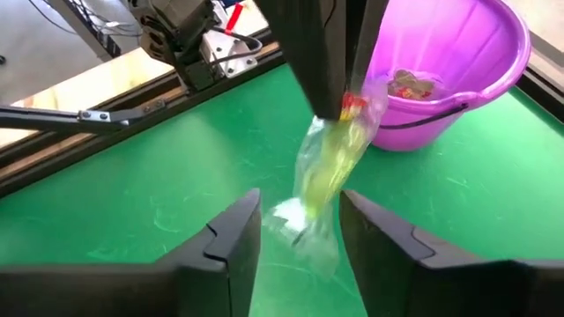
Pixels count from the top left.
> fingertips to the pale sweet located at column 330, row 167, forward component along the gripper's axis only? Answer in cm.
0.9 centimetres
